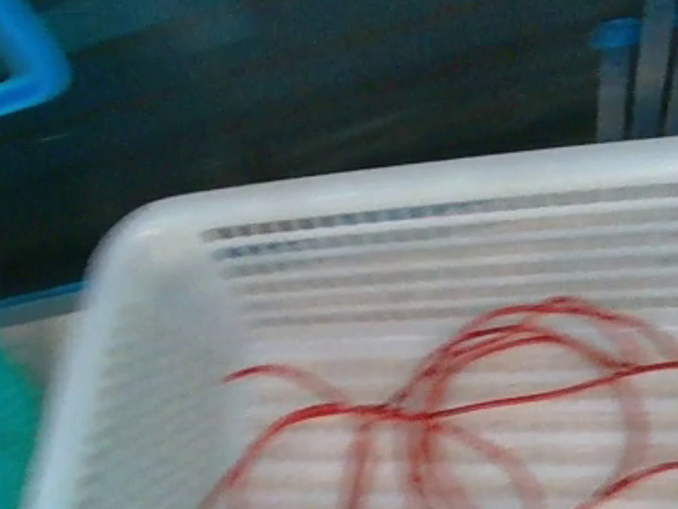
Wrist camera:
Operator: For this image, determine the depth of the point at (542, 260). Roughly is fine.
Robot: 0.34 meters or so.
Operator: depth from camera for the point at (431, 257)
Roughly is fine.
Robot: Roughly 0.35 meters from the viewpoint.
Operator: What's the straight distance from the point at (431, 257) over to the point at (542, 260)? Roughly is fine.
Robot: About 0.05 meters, straight-line.
